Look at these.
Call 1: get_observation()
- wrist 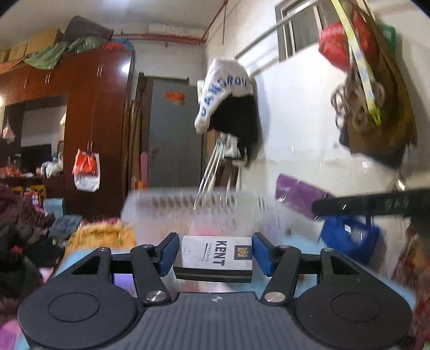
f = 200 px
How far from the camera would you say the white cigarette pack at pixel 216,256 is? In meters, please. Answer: 0.129 metres
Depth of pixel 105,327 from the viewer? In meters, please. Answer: 0.042 metres
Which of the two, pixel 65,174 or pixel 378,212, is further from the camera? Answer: Pixel 65,174
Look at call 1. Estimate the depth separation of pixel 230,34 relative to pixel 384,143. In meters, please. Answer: 1.330 metres
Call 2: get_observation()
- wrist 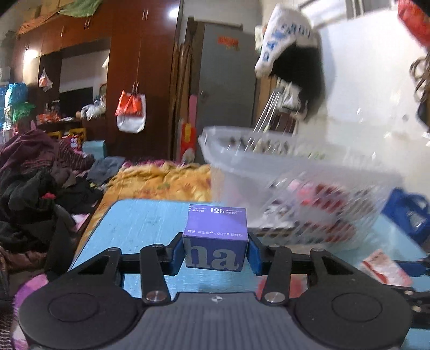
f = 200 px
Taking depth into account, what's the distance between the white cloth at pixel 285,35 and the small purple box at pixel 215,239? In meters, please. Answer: 1.266 metres
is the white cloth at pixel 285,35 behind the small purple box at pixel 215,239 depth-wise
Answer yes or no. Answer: Yes
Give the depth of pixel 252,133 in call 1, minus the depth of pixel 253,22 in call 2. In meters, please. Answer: -0.656 metres
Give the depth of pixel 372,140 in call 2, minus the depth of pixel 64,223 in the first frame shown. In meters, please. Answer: -0.356 metres
